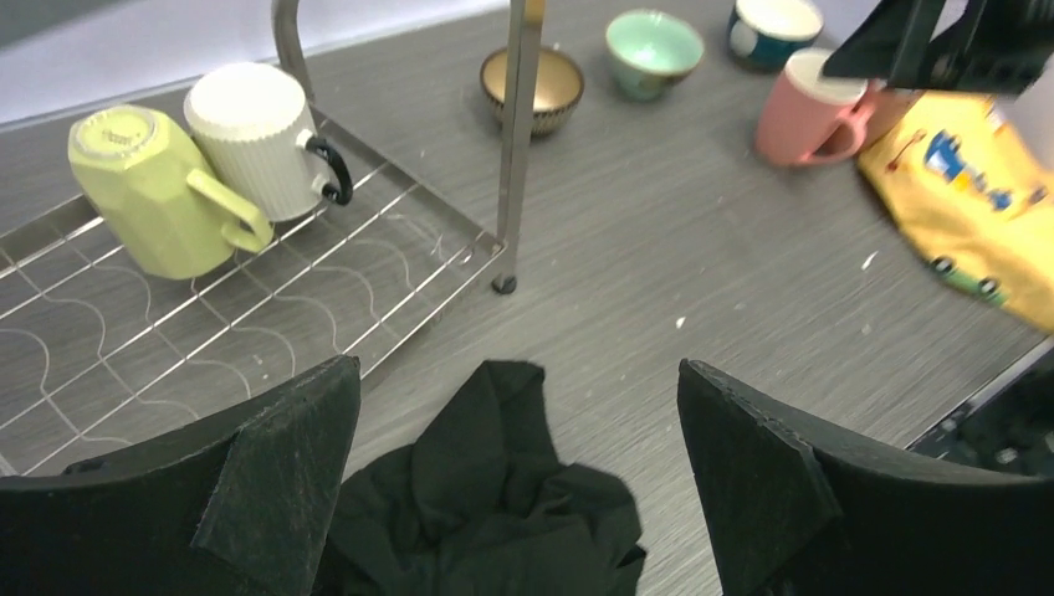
Which half of the photo could be discarded by mistake without losing the white mug at (255, 124), right or left?
Answer: right
Does the white mug at (255, 124) lie within pixel columns 0 to width / 2?
Answer: yes
Suppose the image is mirrored so that its left and right trade places. Is the yellow mug at (149, 186) then on the right or left side?
Answer: right
